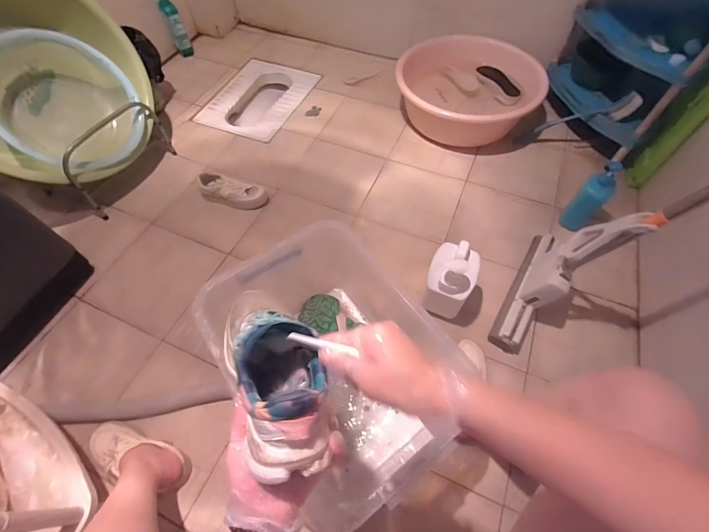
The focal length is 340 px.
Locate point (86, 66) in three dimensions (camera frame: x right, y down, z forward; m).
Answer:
(-0.892, -0.665, 1.128)

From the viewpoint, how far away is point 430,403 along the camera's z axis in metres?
0.266

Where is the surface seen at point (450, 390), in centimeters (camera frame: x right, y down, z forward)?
(7.6, 9.8, 26.7)

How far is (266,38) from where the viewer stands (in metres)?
1.579

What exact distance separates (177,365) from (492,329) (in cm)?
84.7

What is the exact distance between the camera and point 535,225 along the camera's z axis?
3.603 ft

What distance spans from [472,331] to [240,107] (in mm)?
1335

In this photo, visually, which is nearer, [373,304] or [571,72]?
[373,304]

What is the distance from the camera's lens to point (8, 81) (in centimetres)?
98.2

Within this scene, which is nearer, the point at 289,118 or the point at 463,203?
the point at 463,203

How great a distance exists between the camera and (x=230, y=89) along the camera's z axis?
1503mm

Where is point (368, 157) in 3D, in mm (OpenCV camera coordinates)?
(52, -398, 1247)

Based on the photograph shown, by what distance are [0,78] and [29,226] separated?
423mm

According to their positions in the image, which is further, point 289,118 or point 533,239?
point 289,118

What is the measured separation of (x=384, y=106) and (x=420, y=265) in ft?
2.559

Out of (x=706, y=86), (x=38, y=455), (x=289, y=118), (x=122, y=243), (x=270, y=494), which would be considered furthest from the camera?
(x=289, y=118)

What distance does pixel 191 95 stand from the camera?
1.515 metres

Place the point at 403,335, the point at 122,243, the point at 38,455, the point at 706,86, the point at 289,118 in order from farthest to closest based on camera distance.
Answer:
the point at 289,118
the point at 122,243
the point at 706,86
the point at 38,455
the point at 403,335

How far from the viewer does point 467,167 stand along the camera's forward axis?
48.23 inches

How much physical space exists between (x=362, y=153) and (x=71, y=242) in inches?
39.92

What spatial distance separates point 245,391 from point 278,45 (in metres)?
1.725

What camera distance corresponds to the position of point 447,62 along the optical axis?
1358mm

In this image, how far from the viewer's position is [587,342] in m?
0.889
